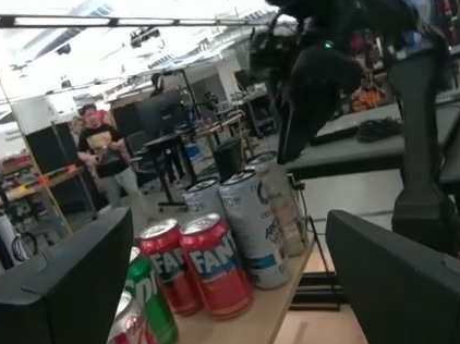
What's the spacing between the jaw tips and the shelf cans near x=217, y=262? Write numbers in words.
Thirty-three centimetres
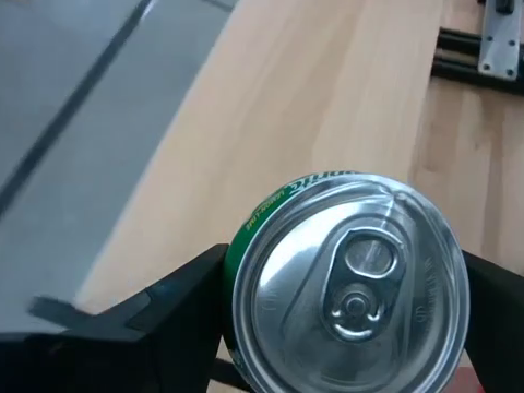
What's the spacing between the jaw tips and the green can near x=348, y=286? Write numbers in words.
Three centimetres
